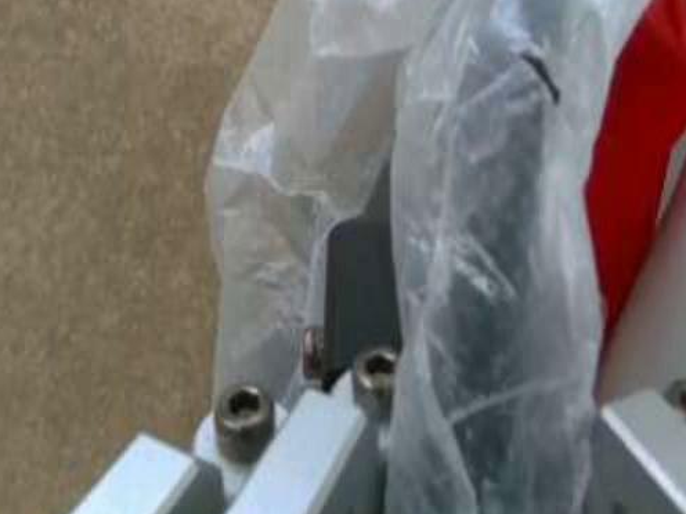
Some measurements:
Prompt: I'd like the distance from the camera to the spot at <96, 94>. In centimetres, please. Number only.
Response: 42.2

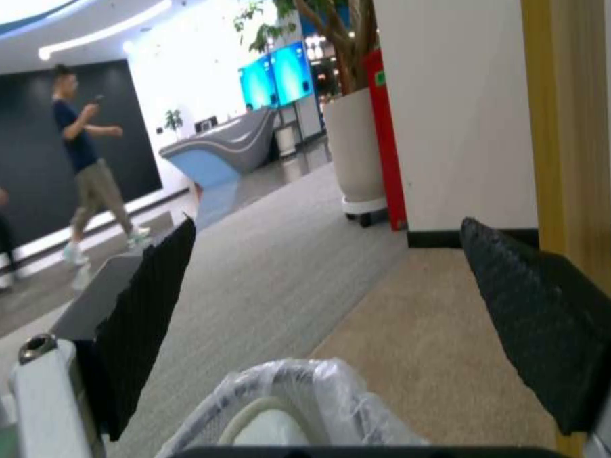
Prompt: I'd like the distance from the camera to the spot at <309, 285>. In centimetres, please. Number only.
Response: 123.5

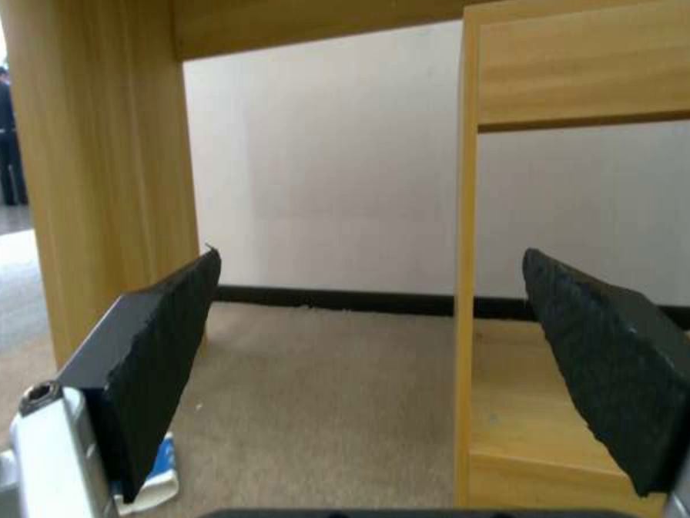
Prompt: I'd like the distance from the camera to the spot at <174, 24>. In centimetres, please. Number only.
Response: 90.9

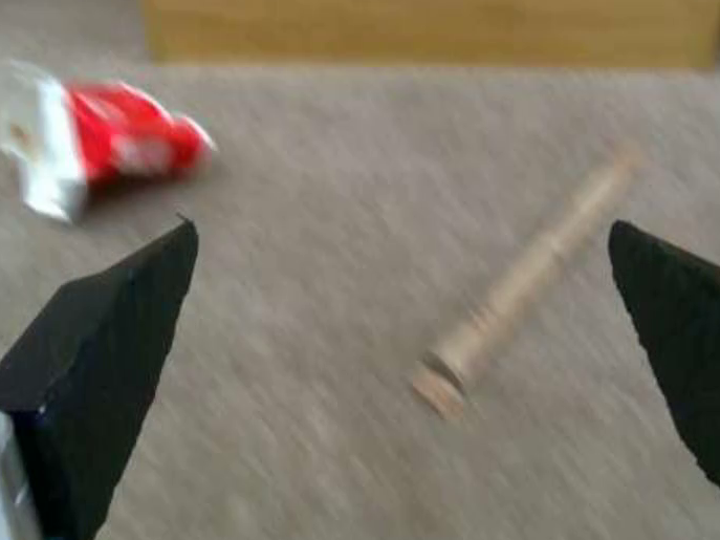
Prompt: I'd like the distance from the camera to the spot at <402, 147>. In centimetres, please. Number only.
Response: 47.1

